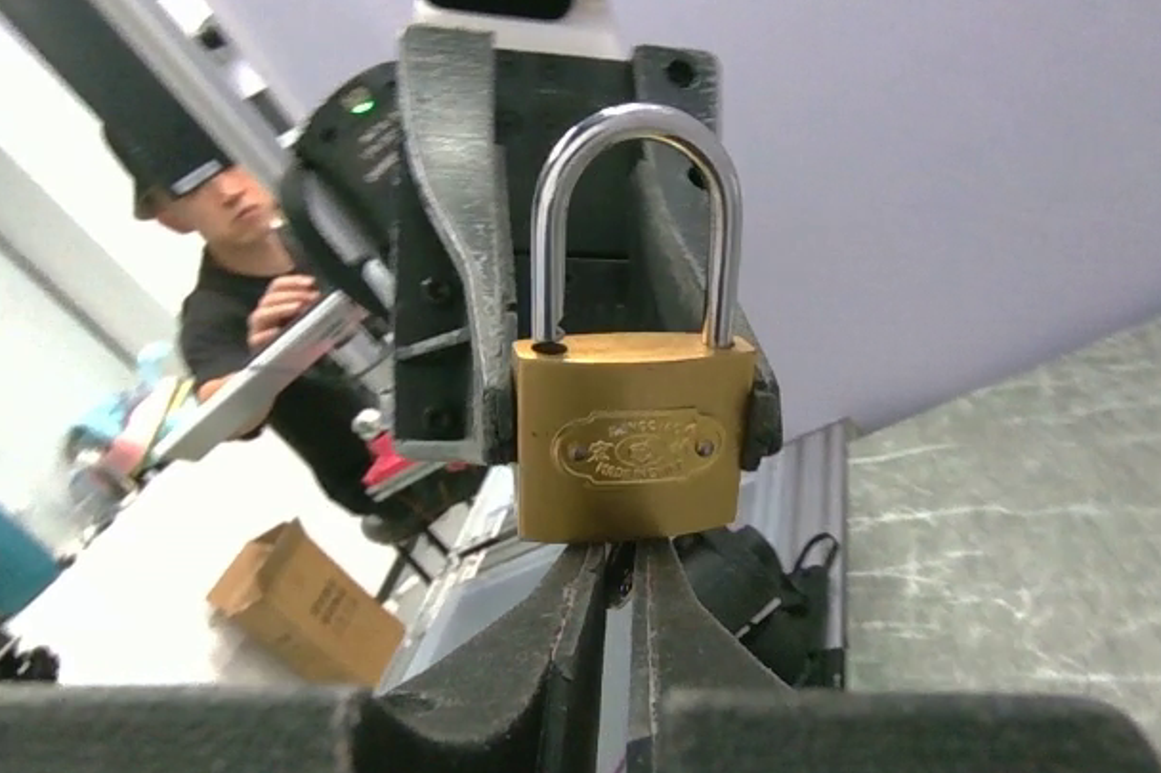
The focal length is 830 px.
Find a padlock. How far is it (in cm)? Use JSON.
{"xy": [631, 397], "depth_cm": 12.2}
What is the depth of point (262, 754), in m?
0.031
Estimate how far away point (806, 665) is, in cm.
56.5
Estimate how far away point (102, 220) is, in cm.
296.7
